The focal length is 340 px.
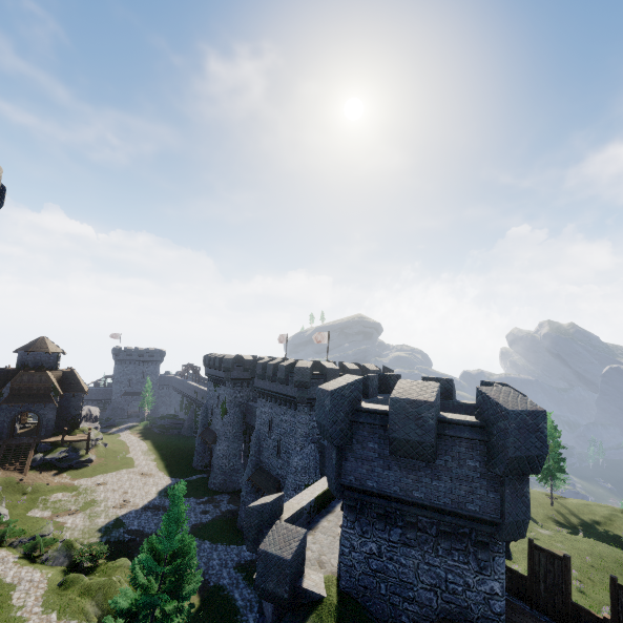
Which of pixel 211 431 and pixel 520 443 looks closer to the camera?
pixel 520 443

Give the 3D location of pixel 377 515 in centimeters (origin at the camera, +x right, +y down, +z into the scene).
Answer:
(219, 676, 1086)

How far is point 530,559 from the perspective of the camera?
34.6 feet

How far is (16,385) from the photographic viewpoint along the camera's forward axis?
46.2m

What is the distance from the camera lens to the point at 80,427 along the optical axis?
54.4 meters

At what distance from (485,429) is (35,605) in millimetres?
27369

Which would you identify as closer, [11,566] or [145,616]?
[145,616]

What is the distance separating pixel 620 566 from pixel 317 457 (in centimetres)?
3367

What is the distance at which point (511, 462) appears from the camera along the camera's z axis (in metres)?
8.76

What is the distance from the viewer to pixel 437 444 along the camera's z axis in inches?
395

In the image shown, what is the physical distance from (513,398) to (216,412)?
45.1 meters

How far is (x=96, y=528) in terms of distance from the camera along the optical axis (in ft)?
104

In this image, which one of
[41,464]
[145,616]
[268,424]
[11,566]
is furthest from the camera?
[41,464]

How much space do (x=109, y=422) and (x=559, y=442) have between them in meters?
84.0

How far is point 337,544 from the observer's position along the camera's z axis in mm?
15204

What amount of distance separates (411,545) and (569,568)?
15.0 feet

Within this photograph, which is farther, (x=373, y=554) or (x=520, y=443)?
(x=373, y=554)

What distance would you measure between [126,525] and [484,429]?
122 ft

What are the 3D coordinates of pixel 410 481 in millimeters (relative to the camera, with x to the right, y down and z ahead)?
(3065, 5320, 10228)

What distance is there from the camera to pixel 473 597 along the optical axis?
30.9 feet

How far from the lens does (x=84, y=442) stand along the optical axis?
165ft

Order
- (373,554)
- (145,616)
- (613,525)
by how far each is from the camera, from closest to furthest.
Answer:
(373,554)
(145,616)
(613,525)

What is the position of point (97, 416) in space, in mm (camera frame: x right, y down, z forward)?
(-38087, 19033, 59833)
